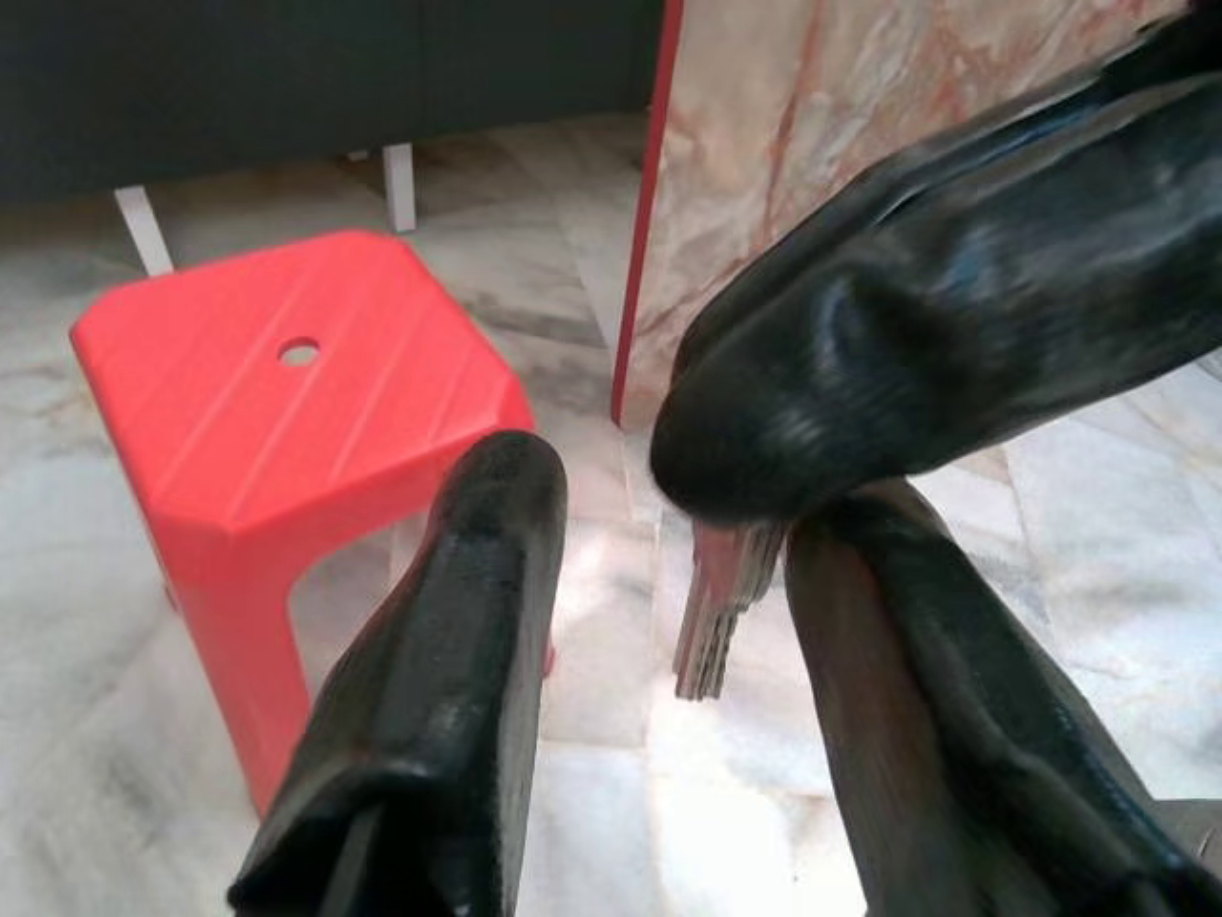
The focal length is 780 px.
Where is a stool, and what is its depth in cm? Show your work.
Location: (291, 392)
Endpoints: (161, 561), (530, 414)
Apparent size = sqrt((530 - 161)^2 + (561 - 414)^2) = 397 px
Actual size ≈ 26.7 cm
Distance from the camera = focal length * actual size / apparent size = 780 * 26.7 / 397 = 52.5 cm
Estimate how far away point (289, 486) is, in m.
0.505
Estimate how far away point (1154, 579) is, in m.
1.121
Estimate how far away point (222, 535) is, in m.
0.483
